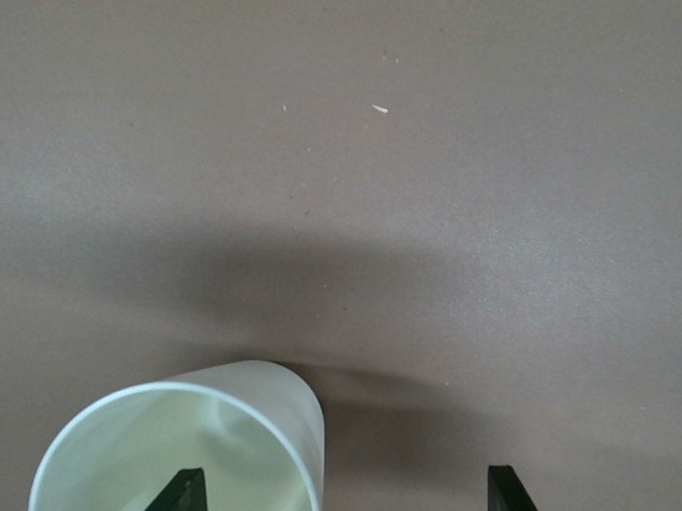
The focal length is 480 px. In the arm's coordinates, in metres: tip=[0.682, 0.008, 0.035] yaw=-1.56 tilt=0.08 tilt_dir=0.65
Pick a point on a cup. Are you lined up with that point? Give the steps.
Cup: pixel (159, 438)
Spot straight below the gripper: (346, 473)
Error right in the image ≈ -0.076 m
Error up in the image ≈ 0.004 m
Image right, in the arm's axes = (cos(yaw), sin(yaw)) = (cos(-1.56), sin(-1.56)) = (0.011, -1.000)
Image up, in the arm's axes = (-sin(yaw), cos(yaw)) = (1.000, 0.011)
Move = error right * image right + error up * image up = -0.076 * (0.011, -1.000) + 0.004 * (1.000, 0.011) = (0.003, 0.076) m
Target = tip + move = (0.682, 0.008) + (0.003, 0.076) = (0.685, 0.084) m
Length of the move = sqrt(0.003^2 + 0.076^2) = 0.076 m
Lined up (within 0.02 m)? 0.076 >= 0.02, so no
